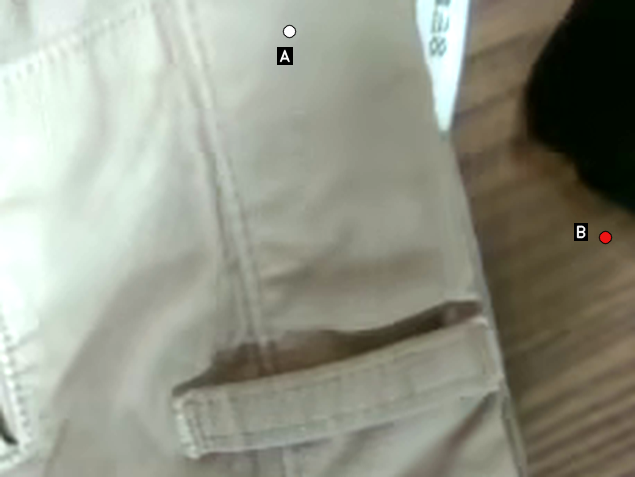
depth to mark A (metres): 0.18
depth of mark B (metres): 0.19
